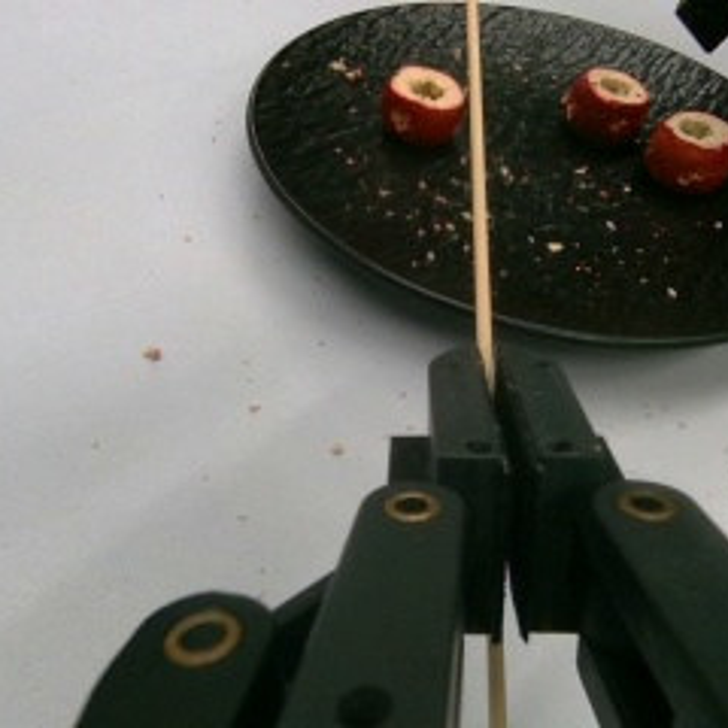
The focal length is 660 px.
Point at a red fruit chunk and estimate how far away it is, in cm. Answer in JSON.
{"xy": [426, 101], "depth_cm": 22.5}
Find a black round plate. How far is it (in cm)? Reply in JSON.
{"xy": [638, 265], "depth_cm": 20.7}
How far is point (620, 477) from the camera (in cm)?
7.8
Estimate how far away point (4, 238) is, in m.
0.193
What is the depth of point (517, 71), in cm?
28.2
